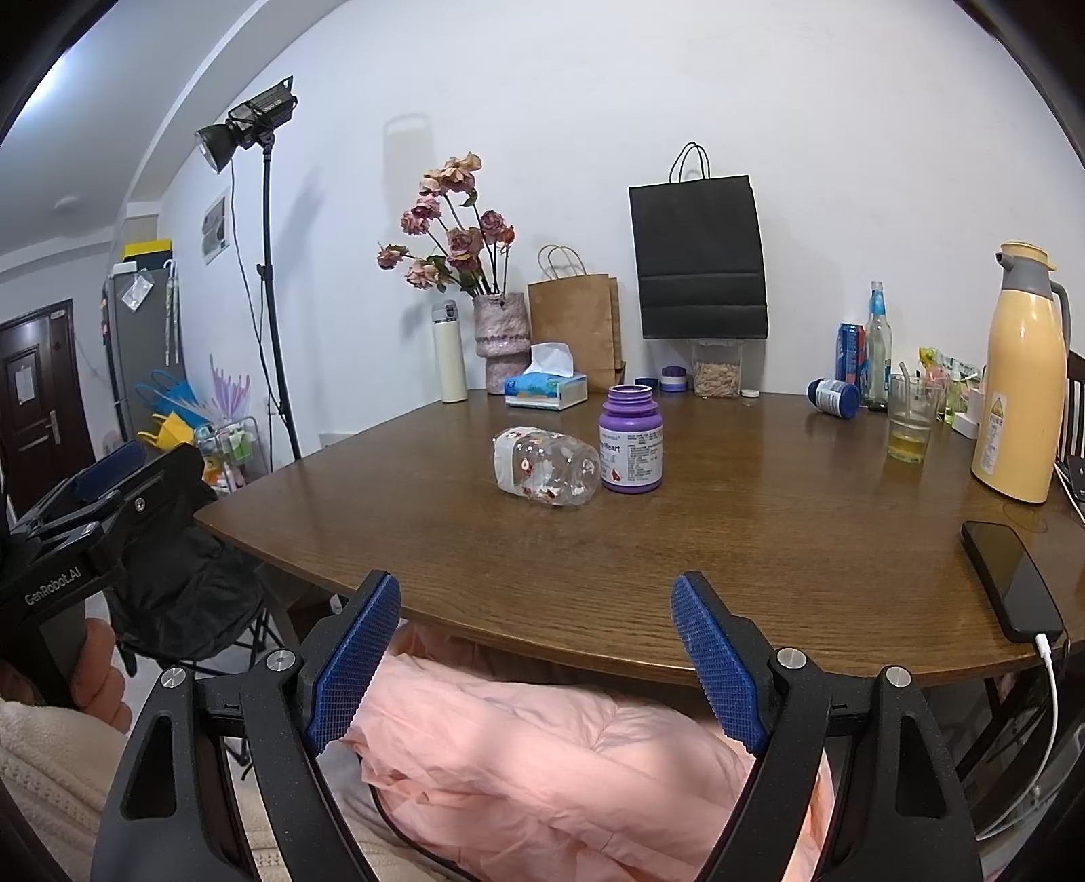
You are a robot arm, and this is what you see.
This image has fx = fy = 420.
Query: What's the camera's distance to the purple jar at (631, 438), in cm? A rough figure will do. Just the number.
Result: 38
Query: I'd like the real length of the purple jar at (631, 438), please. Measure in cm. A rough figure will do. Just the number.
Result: 10
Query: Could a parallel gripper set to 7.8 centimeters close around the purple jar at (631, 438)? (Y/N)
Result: Y
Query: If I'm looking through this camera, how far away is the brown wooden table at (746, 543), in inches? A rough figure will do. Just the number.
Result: 11
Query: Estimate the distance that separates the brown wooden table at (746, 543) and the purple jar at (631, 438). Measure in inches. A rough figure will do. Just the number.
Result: 6
